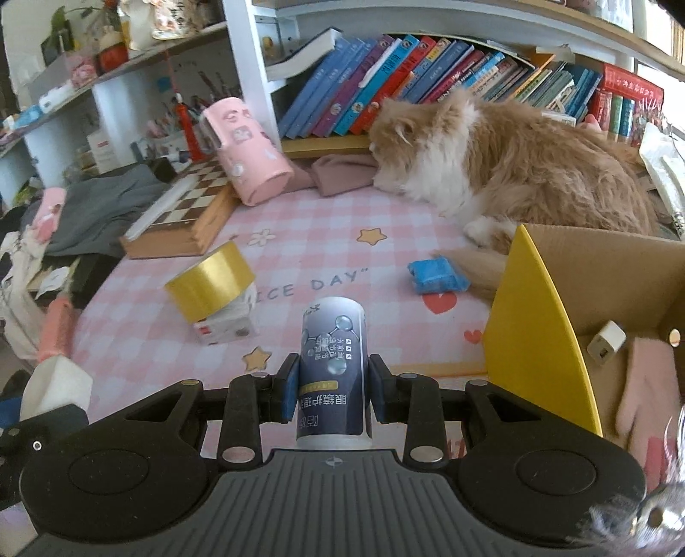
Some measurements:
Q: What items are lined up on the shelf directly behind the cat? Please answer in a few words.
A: A row of books
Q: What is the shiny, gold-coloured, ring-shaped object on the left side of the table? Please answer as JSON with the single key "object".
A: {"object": "roll of tape"}
Q: Now find how far the box located at (535, 317) is from pixel (96, 217).
A: About 594 mm.
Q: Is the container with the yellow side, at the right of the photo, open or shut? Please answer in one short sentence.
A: The container is open.
